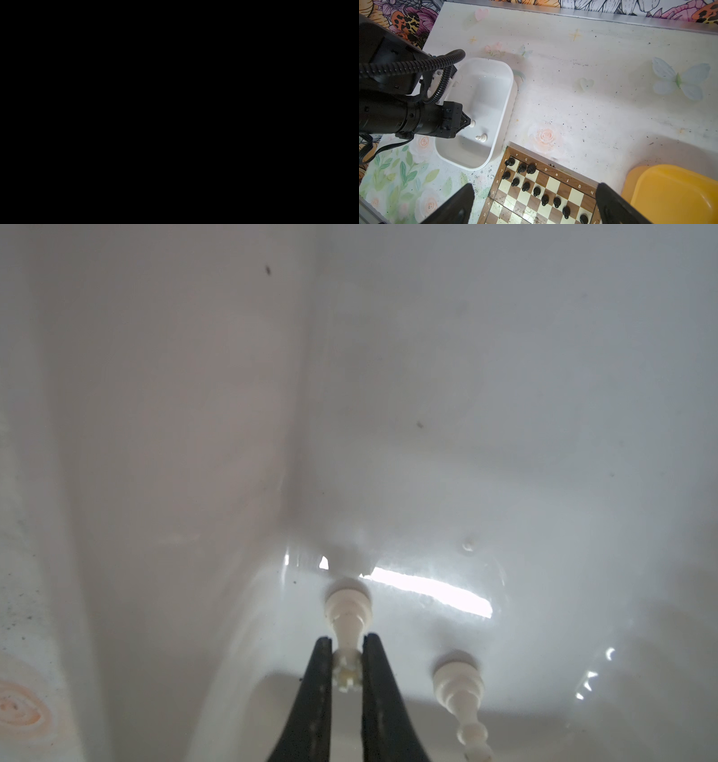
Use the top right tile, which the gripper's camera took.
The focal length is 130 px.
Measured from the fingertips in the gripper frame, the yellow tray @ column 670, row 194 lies 26.1 cm right, 14.1 cm down and 8.9 cm forward.
